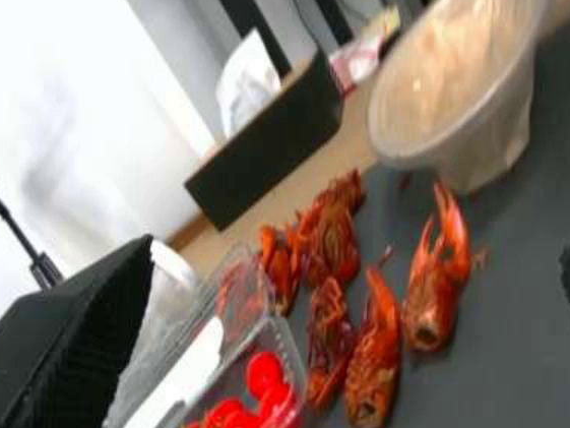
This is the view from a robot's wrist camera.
### From point column 175, row 39, how far is point column 149, row 53?
Options: 66 mm | 32 mm
66 mm

### Calculate the distance from point column 49, row 149 to point column 210, row 364.
Options: 631 mm | 300 mm | 435 mm | 206 mm
631 mm

### What's the camera's distance to point column 149, row 53?
Options: 1720 mm | 788 mm
788 mm

